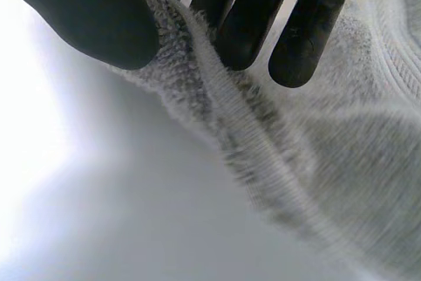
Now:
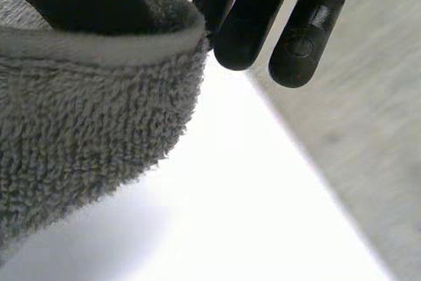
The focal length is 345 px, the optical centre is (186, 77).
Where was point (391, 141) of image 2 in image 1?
out of view
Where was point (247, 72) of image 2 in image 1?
hidden
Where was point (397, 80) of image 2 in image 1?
out of view
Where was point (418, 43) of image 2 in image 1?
out of view
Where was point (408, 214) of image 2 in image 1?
out of view
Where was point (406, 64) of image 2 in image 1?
out of view
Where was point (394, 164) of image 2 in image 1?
out of view
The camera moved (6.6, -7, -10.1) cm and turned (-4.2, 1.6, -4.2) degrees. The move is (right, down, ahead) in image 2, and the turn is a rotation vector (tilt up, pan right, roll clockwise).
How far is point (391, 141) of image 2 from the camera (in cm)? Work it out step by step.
Same point in image 1: out of view, so can't triangulate
Depth ≈ 61.1 cm
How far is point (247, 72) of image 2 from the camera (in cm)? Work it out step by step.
Same point in image 1: hidden, so can't triangulate
Depth ≈ 79.6 cm
